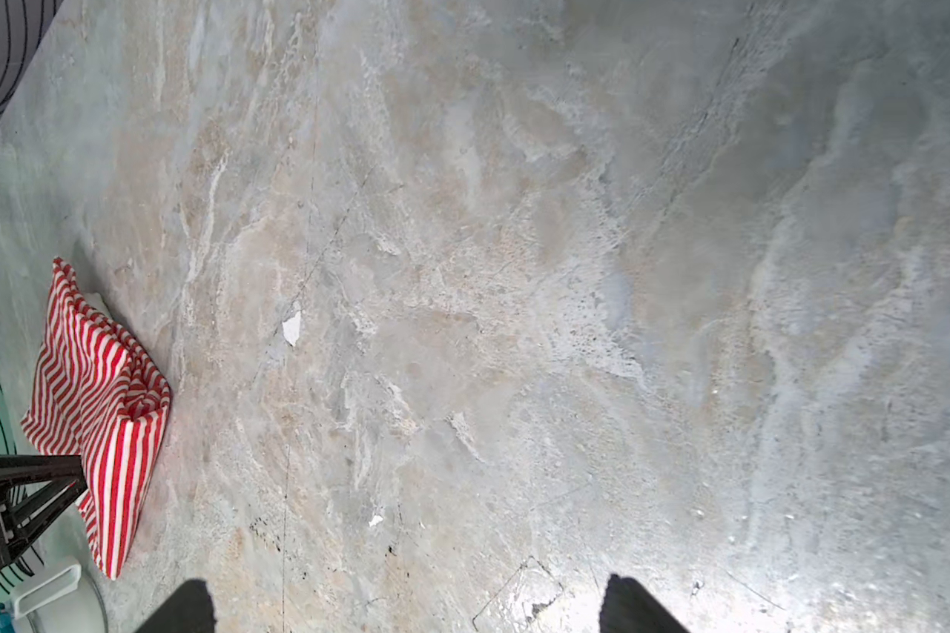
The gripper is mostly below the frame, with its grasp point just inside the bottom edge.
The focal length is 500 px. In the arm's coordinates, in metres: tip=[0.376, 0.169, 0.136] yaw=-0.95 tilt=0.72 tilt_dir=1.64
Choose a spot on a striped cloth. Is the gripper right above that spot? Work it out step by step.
Striped cloth: pixel (100, 404)
Where the gripper would land: (597, 424)
Offset right in the image ≈ -0.376 m
Offset up in the image ≈ -0.046 m, after correcting for the viewing angle (in raw pixels, the point is above the landing spot)
Image right, in the arm's axes = (cos(yaw), sin(yaw)) = (cos(-0.95), sin(-0.95)) = (0.582, -0.813)
Image up, in the arm's axes = (-sin(yaw), cos(yaw)) = (0.813, 0.582)
Move = offset right · image right + offset up · image up = -0.376 · (0.582, -0.813) + (-0.046) · (0.813, 0.582) = (-0.256, 0.279) m
New position = tip + move = (0.376, 0.169) + (-0.256, 0.279) = (0.120, 0.448) m
Distance to move = √((-0.256)² + 0.279²) = 0.379 m
Lined up (within 0.02 m)? 0.379 ≥ 0.02, so no
